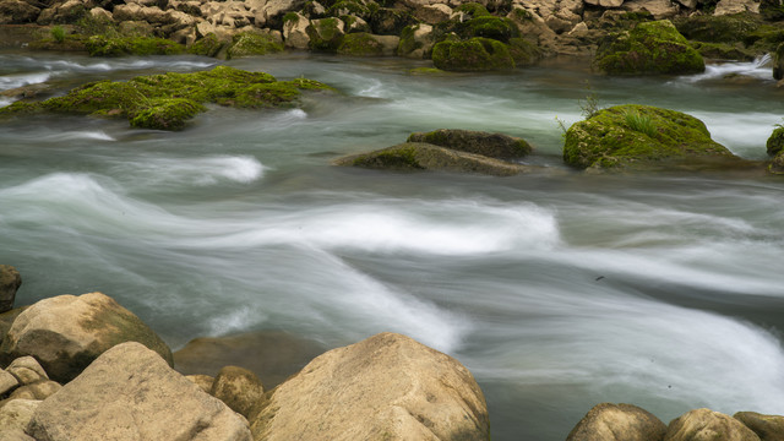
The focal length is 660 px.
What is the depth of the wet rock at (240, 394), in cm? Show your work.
Edge pixels: (217, 373), (260, 403)
Actual span ≈ 27.4 cm
Span in pixels = √((260 - 217)² + (403 - 373)²) = 52 px
Depth = focal length · actual span / span in pixels = 660 · 27.4 / 52 = 347.8 cm
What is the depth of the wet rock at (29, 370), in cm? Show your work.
Edge pixels: (5, 369), (49, 379)
Actual span ≈ 22.2 cm
Span in pixels = √((49 - 5)² + (379 - 369)²) = 45 px
Depth = focal length · actual span / span in pixels = 660 · 22.2 / 45 = 325.6 cm
